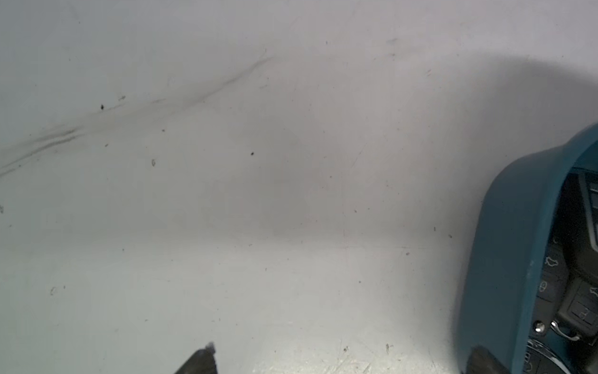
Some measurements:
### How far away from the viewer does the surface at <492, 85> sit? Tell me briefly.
Approximately 7.1 inches.

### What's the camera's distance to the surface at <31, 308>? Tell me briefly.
6.6 inches from the camera.

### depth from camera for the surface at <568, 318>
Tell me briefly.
That's 6.4 inches.

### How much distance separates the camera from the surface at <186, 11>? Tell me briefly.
About 6.8 inches.

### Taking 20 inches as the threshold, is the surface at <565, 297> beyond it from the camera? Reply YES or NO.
NO

